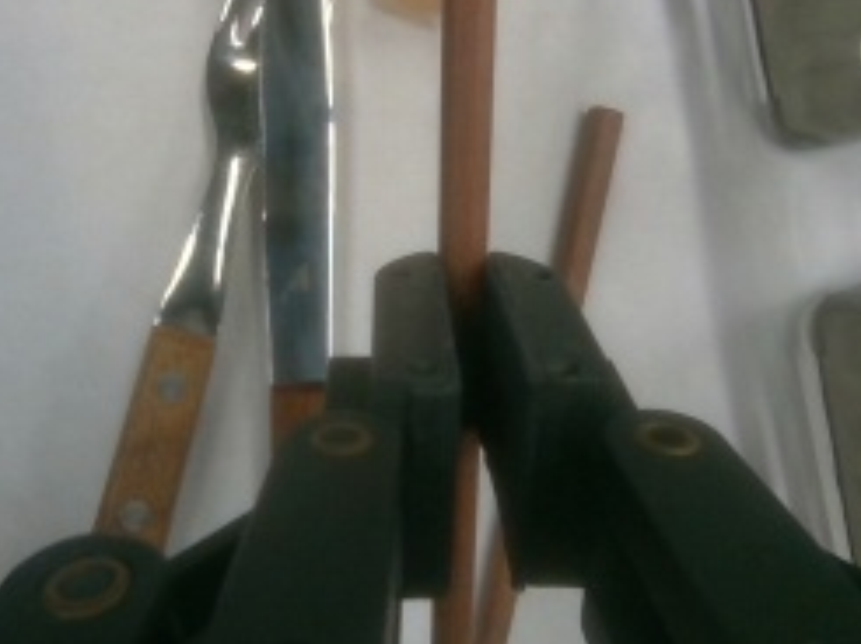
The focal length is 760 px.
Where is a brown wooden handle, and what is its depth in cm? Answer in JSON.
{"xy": [141, 495], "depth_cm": 15.0}
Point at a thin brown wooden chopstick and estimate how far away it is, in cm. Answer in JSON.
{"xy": [600, 134], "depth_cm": 18.1}
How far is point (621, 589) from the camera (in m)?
0.065
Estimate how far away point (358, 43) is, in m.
0.175
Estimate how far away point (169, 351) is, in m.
0.150
